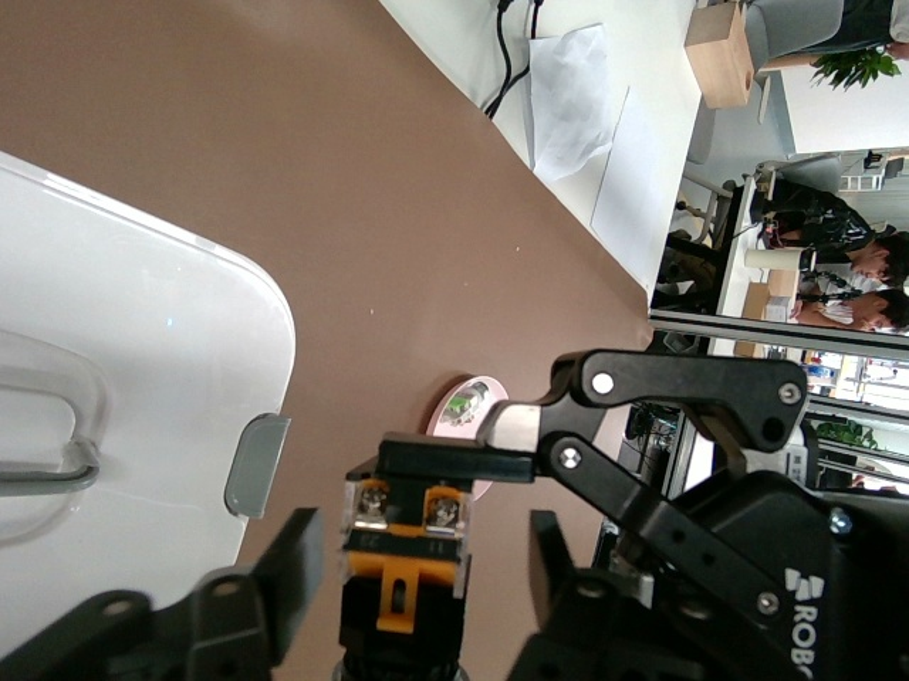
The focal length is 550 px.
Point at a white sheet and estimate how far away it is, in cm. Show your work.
Position in the image: (570, 98)
Opposite edges: (572, 31), (577, 171)
Size in the image = √((577 − 572)² + (171 − 31)²) = 140 px
Real size ≈ 20.8 cm
Distance = focal length × real size ÷ size in the image = 550 × 20.8 ÷ 140 = 81.7 cm
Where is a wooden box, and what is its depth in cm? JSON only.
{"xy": [722, 50], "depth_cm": 119.7}
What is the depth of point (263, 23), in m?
0.453
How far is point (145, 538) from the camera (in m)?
0.291
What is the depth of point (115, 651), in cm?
9.8
